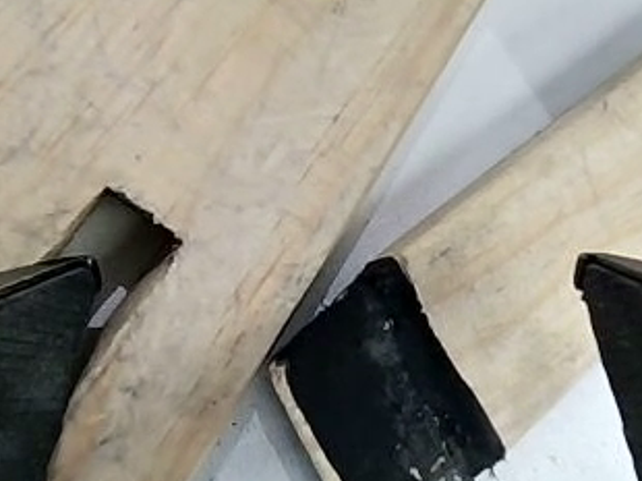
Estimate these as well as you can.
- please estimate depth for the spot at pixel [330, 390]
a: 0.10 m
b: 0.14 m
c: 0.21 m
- a
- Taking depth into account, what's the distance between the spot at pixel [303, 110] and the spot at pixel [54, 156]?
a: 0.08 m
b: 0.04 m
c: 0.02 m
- b
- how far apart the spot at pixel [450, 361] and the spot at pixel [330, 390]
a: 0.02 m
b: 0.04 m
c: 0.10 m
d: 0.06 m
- a
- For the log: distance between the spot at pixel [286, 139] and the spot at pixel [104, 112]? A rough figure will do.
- 0.03 m
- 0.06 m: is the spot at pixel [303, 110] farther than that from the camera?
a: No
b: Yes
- b
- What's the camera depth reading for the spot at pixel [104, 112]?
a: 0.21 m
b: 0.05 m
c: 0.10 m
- c
